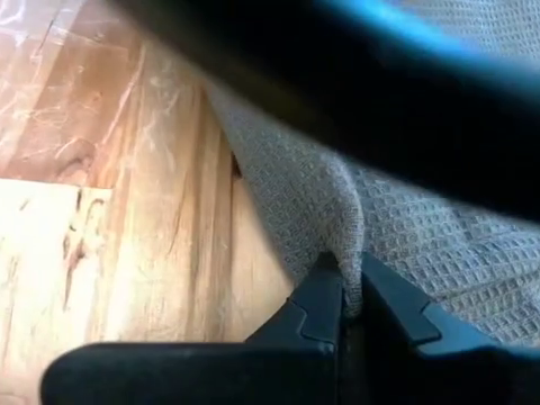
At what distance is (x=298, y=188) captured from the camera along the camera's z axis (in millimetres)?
116

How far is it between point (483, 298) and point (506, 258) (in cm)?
2.0

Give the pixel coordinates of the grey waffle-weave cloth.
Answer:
(446, 226)

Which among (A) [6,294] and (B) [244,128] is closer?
(A) [6,294]

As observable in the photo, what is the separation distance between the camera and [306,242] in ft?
0.364

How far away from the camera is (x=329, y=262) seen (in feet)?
0.309

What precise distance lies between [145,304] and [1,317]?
1.23 inches

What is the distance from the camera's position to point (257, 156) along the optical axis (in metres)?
0.123

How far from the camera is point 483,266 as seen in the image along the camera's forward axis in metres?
0.122

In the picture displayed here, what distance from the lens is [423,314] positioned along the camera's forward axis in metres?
0.064

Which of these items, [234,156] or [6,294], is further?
[234,156]

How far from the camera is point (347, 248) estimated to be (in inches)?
3.96

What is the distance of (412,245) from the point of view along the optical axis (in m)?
0.119

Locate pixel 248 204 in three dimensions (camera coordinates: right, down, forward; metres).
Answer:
(-0.007, 0.001, 0.119)

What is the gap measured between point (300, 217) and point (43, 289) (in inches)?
2.77

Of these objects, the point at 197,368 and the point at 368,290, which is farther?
the point at 368,290

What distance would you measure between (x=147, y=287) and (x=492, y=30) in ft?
0.678

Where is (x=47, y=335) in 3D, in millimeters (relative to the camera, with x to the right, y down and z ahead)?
(-52, 32, 90)
